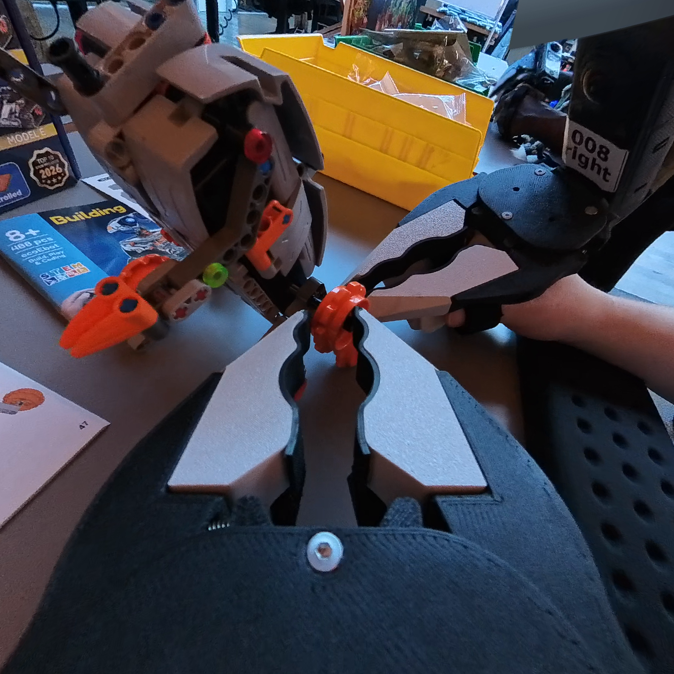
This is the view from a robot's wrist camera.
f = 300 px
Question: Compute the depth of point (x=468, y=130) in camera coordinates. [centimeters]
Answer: Somewhere near 30.1 centimeters.

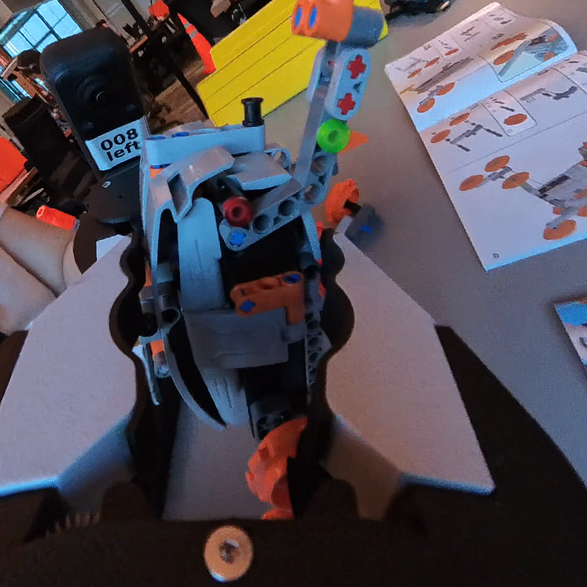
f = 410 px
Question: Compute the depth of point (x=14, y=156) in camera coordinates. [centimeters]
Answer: Somewhere near 269.8 centimeters.

